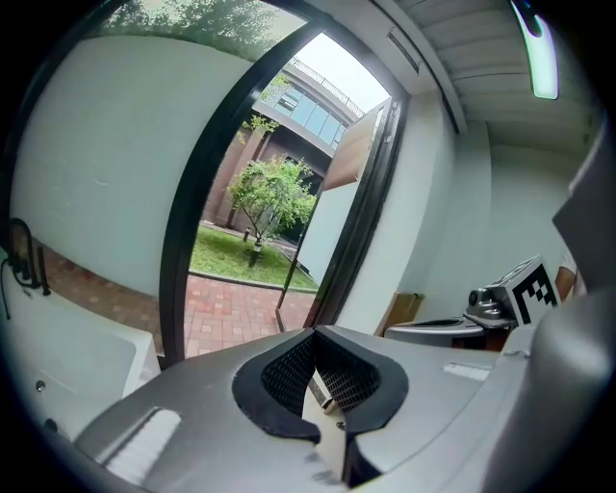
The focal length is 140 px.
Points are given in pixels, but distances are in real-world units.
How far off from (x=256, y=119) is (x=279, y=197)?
2230 mm

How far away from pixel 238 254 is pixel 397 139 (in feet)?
11.593

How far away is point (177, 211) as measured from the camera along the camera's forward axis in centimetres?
36.2

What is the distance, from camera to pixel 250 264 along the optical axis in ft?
8.998

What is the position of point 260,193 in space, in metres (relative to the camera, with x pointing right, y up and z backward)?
(-1.124, 1.234, -3.142)

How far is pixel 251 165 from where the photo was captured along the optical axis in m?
3.461

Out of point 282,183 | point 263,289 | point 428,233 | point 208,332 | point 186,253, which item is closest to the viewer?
point 186,253

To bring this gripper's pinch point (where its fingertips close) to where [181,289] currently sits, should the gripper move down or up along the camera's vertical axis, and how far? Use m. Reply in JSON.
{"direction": "down", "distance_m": 0.108}

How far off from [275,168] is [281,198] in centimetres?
88.2

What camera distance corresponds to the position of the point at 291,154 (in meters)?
6.351

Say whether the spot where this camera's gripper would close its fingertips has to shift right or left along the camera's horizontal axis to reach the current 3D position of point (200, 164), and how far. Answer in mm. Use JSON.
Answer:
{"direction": "left", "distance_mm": 357}

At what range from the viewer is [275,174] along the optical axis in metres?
3.168

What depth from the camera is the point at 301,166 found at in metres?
3.553

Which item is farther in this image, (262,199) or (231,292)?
(262,199)

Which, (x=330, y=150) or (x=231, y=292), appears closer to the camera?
(x=231, y=292)

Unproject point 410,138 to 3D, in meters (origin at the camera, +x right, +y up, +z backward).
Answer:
(0.693, 0.741, -0.731)

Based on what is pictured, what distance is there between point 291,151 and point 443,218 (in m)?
7.341

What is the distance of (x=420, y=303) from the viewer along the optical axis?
2.287ft

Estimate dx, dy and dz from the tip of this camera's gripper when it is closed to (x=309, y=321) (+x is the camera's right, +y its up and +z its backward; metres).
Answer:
(-0.005, -0.489, -0.872)

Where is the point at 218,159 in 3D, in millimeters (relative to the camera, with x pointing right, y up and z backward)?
(-305, 292, -396)

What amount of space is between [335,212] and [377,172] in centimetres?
42.7

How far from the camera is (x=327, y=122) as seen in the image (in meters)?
6.199

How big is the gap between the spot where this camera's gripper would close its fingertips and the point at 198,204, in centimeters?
51.6

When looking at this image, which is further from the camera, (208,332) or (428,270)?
(208,332)

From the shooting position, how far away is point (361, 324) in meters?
0.753

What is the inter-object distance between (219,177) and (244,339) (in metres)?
6.792

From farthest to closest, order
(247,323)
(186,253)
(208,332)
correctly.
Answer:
(247,323) → (208,332) → (186,253)
